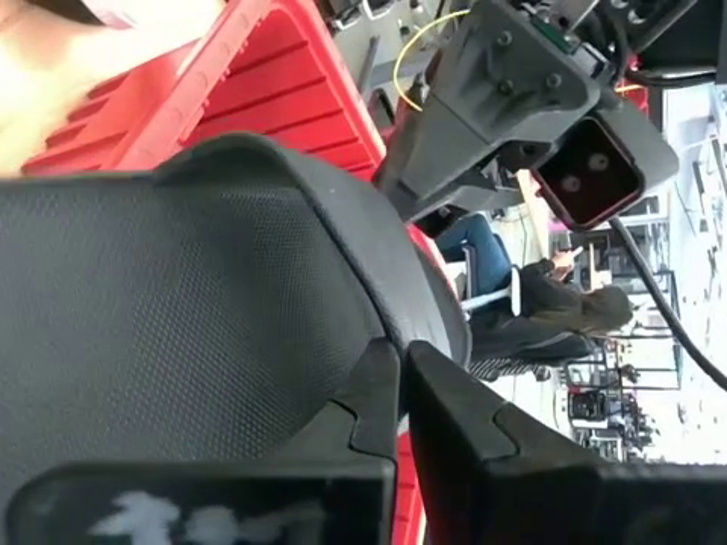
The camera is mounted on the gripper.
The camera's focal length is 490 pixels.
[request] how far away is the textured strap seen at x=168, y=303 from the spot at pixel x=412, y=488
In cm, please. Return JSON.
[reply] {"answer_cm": 42.3}
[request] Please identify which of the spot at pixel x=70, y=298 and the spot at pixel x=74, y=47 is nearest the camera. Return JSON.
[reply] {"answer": "spot at pixel x=70, y=298"}
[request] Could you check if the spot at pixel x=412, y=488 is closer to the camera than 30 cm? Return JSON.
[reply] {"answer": false}
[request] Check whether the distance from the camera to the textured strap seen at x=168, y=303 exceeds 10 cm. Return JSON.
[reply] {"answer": true}
